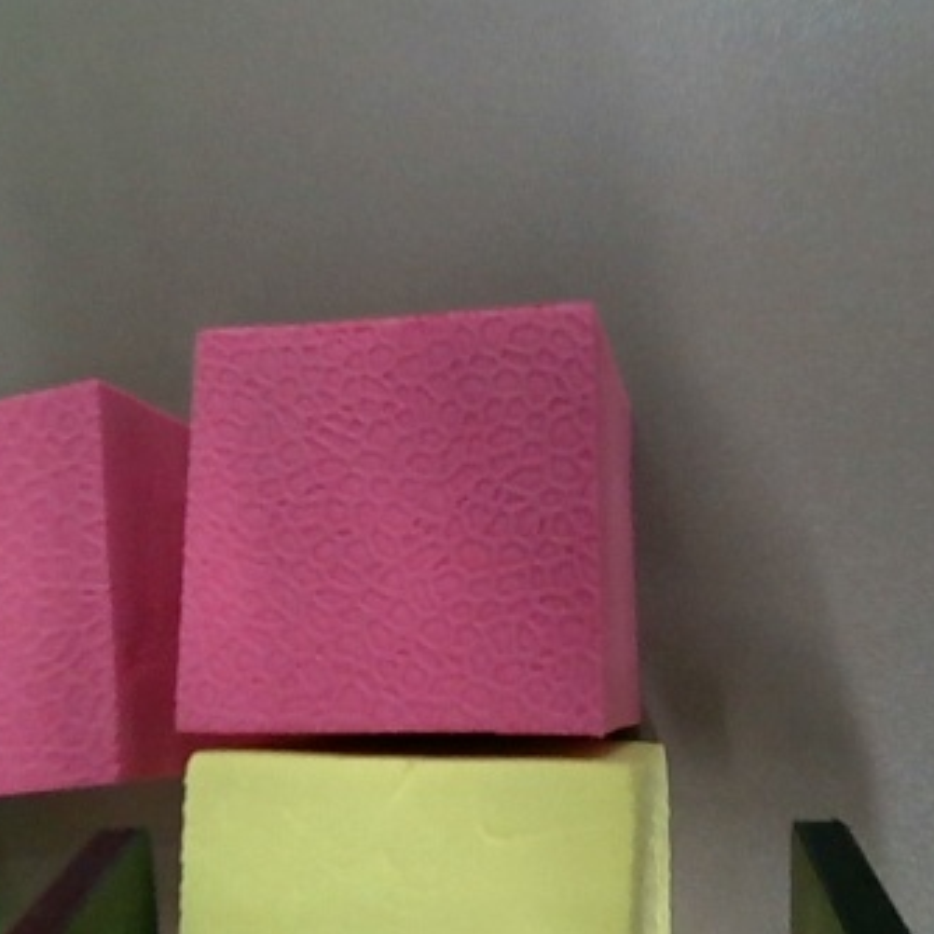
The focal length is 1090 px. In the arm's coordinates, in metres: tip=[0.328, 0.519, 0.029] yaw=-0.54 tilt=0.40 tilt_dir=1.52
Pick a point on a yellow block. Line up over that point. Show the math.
Yellow block: at (423, 921)
Where the gripper would land: (475, 843)
Offset right in the picture ≈ 0.001 m
Offset up in the picture ≈ -0.005 m
Picture right, in the arm's axes = (cos(yaw), sin(yaw)) = (cos(-0.54), sin(-0.54)) = (0.858, -0.514)
Picture up, in the arm's axes = (-sin(yaw), cos(yaw)) = (0.514, 0.858)
Move = offset right × picture right + offset up × picture up = 0.001 × (0.858, -0.514) + (-0.005) × (0.514, 0.858) = (-0.002, -0.005) m
New position = tip + move = (0.328, 0.519) + (-0.002, -0.005) = (0.326, 0.514) m
Length of the move = √((-0.002)² + (-0.005)²) = 0.005 m
Already lined up (within 0.02 m)? 0.005 < 0.02, so yes
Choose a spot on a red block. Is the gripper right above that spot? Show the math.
Red block: at (406, 527)
Where the gripper would land: (475, 843)
Offset right in the picture ≈ -0.003 m
Offset up in the picture ≈ 0.045 m
Picture right, in the arm's axes = (cos(yaw), sin(yaw)) = (cos(-0.54), sin(-0.54)) = (0.858, -0.514)
Picture up, in the arm's axes = (-sin(yaw), cos(yaw)) = (0.514, 0.858)
Move = offset right × picture right + offset up × picture up = -0.003 × (0.858, -0.514) + 0.045 × (0.514, 0.858) = (0.021, 0.040) m
New position = tip + move = (0.328, 0.519) + (0.021, 0.040) = (0.349, 0.559) m
Length of the move = √(0.021² + 0.040²) = 0.045 m
Lined up (within 0.02 m)? 0.045 ≥ 0.02, so no
